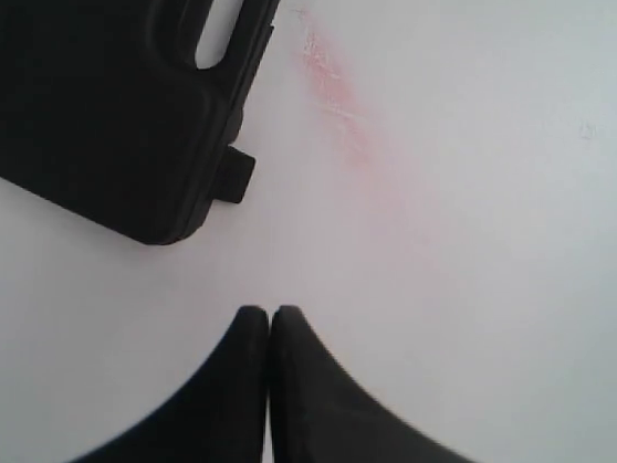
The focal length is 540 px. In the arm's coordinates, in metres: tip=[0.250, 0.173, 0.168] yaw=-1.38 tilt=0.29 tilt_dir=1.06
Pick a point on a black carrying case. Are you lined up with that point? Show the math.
Black carrying case: pixel (65, 84)
Where the gripper would land: (334, 228)
Error right in the picture ≈ -0.128 m
Error up in the picture ≈ 0.072 m
Picture right, in the arm's axes = (cos(yaw), sin(yaw)) = (cos(-1.38), sin(-1.38)) = (0.190, -0.982)
Picture up, in the arm's axes = (-sin(yaw), cos(yaw)) = (0.982, 0.190)
Move = error right × picture right + error up × picture up = -0.128 × (0.190, -0.982) + 0.072 × (0.982, 0.190) = (0.046, 0.139) m
Target = tip + move = (0.250, 0.173) + (0.046, 0.139) = (0.296, 0.312) m
Length of the move = √(0.046² + 0.139²) = 0.146 m
Lined up (within 0.02 m)? 0.146 ≥ 0.02, so no
